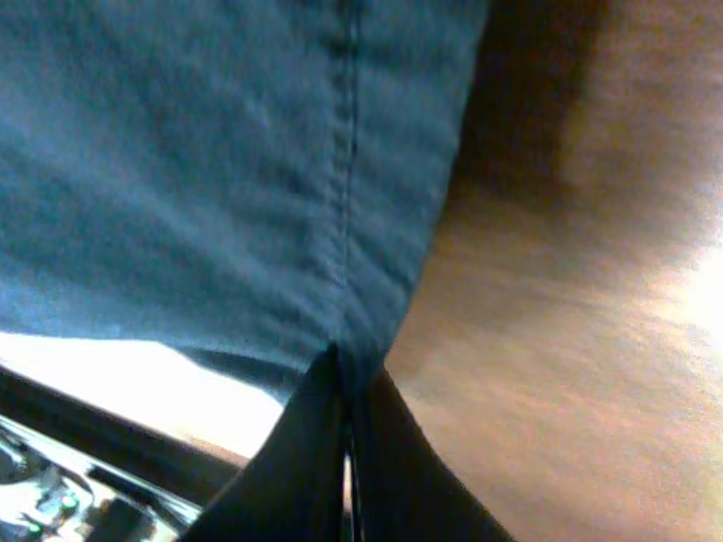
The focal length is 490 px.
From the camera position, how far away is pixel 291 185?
83 mm

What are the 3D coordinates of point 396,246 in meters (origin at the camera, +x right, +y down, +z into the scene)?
(0.006, -0.004, 0.078)

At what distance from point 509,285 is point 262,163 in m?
0.044

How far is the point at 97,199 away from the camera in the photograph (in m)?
0.106

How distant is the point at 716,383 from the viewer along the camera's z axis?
2.78 inches

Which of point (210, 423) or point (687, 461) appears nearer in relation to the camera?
point (687, 461)

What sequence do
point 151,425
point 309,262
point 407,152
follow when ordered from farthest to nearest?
1. point 151,425
2. point 309,262
3. point 407,152

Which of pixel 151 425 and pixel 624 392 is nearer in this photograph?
pixel 624 392

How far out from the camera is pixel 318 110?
7.1cm

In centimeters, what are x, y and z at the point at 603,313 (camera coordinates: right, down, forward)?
(3.4, 0.6, 7.0)

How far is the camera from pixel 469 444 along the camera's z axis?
111mm

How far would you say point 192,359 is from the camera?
146mm

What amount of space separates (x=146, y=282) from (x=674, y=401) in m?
0.112

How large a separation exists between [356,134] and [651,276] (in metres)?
0.043

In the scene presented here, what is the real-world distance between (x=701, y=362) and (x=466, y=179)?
42mm

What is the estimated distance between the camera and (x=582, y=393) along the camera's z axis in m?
0.084

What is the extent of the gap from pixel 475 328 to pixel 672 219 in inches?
1.38

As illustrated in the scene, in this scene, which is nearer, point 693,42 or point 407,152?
point 693,42

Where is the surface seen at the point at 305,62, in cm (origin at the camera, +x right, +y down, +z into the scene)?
(-0.8, -2.9, 6.7)

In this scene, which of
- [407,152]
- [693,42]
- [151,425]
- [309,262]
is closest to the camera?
[693,42]

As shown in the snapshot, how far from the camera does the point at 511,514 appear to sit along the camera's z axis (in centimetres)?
12.9

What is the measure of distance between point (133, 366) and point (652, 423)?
159 millimetres

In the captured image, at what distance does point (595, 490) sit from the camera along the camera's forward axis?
4.08 inches
